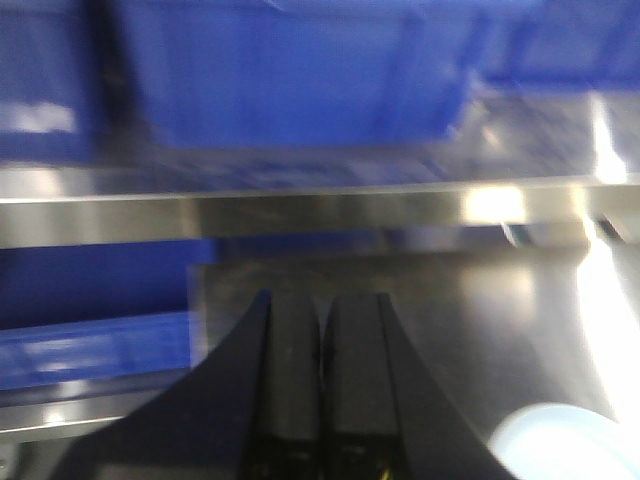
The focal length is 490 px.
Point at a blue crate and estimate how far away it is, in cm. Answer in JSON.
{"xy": [232, 72], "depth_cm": 44.5}
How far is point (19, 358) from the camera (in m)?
0.72
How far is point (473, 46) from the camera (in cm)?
47.5
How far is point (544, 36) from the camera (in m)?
0.60
